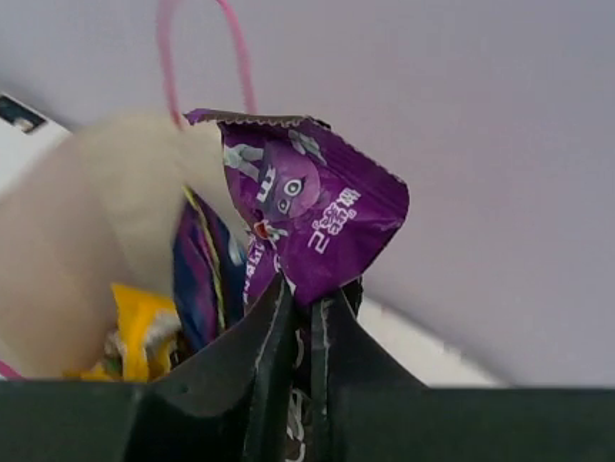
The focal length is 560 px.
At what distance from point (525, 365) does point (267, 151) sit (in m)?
0.43

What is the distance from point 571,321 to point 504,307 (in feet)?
0.18

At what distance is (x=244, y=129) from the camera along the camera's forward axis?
140mm

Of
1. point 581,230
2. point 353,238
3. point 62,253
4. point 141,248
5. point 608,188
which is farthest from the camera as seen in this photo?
point 141,248

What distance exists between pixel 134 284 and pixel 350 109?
235 mm

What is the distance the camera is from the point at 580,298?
0.40 metres

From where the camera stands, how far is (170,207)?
43.2 cm

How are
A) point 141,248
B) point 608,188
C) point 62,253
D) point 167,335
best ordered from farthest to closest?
point 141,248 > point 167,335 > point 62,253 > point 608,188

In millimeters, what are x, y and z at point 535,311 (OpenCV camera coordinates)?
(181, 64, 436)

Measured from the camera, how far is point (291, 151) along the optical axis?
5.20 inches

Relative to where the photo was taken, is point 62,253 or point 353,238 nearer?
point 353,238

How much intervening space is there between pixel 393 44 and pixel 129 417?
352 millimetres

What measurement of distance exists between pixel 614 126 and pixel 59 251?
356 mm

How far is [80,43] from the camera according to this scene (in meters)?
0.61

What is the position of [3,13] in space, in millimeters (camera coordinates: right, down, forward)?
(-364, -261, 674)

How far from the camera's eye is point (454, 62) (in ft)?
1.11

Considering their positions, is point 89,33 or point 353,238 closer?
point 353,238

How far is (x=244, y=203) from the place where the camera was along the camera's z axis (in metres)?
0.14

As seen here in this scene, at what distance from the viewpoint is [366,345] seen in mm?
95

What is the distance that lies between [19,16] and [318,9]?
45.1cm

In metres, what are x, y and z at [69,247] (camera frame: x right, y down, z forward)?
(-0.166, 0.011, 0.396)

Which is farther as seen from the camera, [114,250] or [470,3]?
[114,250]

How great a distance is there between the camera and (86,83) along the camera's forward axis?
2.188 feet
